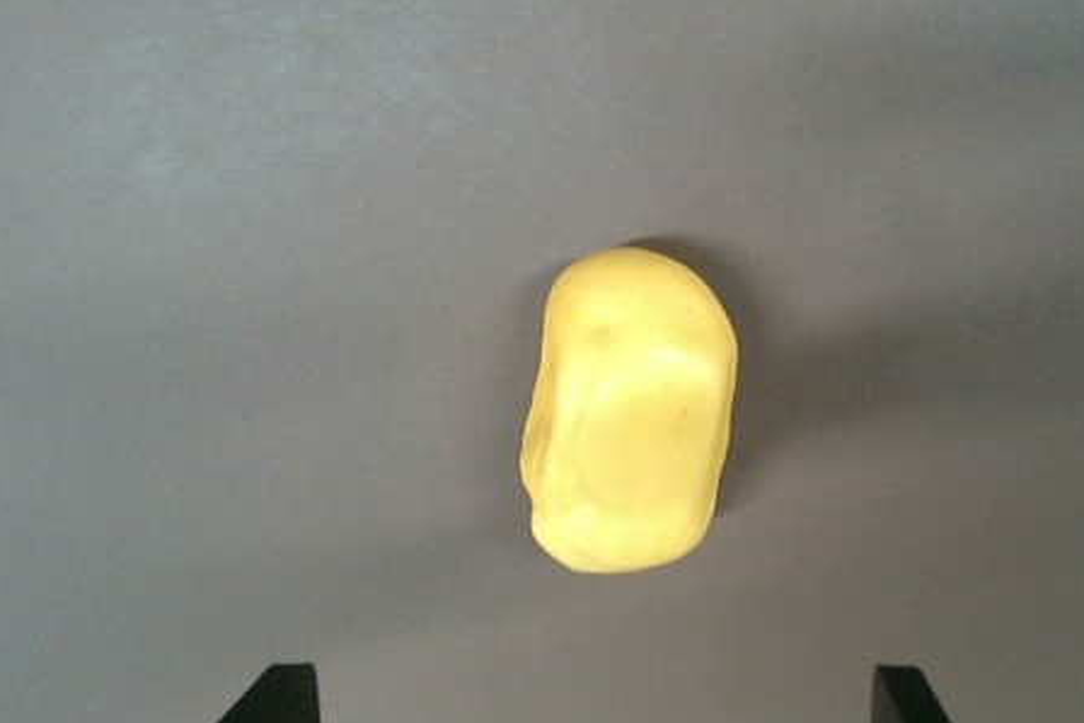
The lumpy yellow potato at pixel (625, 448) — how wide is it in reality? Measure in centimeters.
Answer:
6.0
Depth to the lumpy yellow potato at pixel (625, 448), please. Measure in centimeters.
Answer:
26.8
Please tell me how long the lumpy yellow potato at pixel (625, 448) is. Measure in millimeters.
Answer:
95
